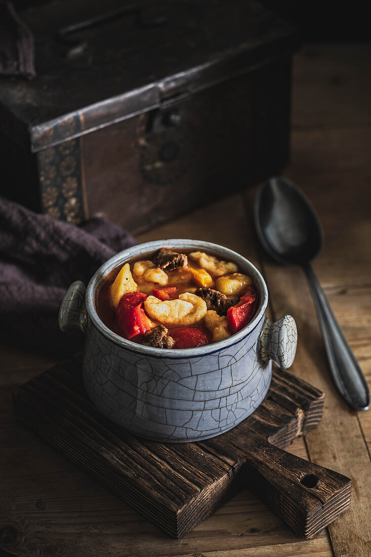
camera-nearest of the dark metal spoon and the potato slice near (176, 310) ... The potato slice
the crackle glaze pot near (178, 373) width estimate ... 123 millimetres
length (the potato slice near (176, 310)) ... 38 millimetres
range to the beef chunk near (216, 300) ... 628 millimetres
